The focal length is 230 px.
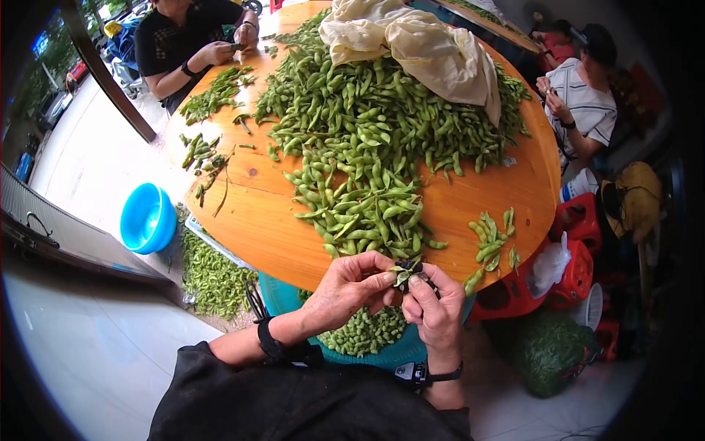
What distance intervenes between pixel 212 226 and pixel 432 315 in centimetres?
36.2

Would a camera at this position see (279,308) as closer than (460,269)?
No

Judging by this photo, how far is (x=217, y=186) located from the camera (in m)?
0.370

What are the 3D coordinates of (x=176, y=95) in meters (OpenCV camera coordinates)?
(-0.654, -0.446, 0.633)

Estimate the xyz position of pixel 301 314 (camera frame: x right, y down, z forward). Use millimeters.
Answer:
(-45, 125, 240)

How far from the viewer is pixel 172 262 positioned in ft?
3.245

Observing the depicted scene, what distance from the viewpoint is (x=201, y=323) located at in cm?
86.8

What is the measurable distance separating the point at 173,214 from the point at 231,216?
3.169 feet

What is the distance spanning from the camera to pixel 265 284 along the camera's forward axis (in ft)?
1.197

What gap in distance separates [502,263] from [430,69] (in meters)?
0.367

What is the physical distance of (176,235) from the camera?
3.431 feet

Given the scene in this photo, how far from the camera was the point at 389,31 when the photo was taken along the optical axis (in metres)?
0.266

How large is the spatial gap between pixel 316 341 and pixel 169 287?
1.067m

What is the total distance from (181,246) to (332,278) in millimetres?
1193

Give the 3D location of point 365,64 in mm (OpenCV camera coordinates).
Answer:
(44, -248, 332)

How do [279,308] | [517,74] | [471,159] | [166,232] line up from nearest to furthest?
[279,308], [471,159], [517,74], [166,232]

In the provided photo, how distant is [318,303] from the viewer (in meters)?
0.236

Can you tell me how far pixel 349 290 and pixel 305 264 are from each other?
11.2cm

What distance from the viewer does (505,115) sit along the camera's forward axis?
0.428 metres

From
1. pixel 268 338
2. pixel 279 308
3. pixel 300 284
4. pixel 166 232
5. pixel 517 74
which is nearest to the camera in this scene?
pixel 268 338

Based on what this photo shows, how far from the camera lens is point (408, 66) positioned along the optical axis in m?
0.283

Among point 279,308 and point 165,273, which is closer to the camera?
point 279,308

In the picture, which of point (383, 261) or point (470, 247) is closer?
point (383, 261)
